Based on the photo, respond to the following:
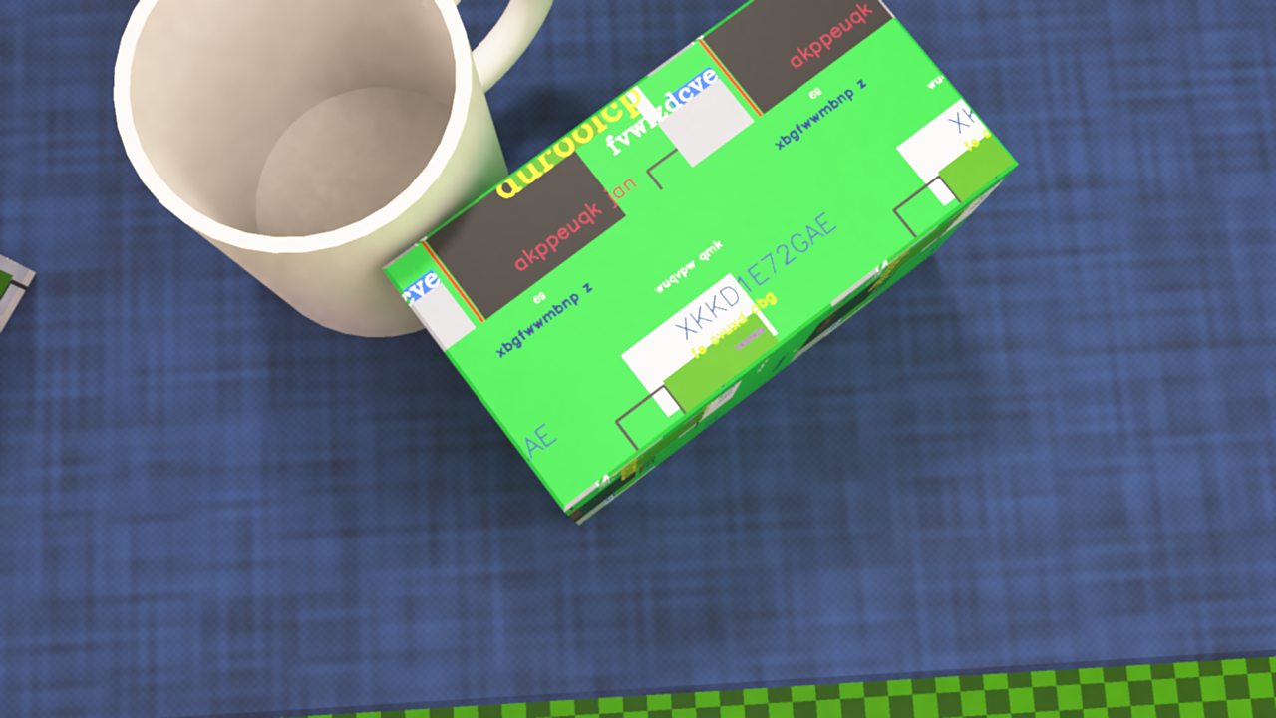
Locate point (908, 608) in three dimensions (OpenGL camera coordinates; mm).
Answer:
(70, -65, -341)

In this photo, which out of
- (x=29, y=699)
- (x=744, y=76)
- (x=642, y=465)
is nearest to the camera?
(x=744, y=76)

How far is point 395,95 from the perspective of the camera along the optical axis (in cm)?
35.8

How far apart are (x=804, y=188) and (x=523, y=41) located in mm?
99

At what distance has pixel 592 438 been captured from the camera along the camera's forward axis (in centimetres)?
26.7

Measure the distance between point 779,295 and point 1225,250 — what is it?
0.156 meters

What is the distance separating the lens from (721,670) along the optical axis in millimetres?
338

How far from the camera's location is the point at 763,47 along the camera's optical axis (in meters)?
0.280

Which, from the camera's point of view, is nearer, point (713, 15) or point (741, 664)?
point (741, 664)

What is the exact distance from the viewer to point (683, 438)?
320 millimetres

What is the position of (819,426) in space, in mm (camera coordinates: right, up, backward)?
(48, -18, -348)

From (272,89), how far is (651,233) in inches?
4.75

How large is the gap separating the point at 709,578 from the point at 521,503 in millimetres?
53

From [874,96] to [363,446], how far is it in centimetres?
16.1

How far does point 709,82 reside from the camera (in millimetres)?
279

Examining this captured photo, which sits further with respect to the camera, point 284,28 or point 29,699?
point 29,699

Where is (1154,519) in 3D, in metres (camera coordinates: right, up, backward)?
(0.136, -0.042, -0.345)

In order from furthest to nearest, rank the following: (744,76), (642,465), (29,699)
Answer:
(29,699), (642,465), (744,76)

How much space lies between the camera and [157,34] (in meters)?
0.272

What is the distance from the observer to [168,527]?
1.126 feet

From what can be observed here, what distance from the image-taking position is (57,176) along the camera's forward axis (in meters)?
0.358

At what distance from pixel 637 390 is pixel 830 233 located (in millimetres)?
52

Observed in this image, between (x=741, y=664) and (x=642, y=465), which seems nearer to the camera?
(x=642, y=465)
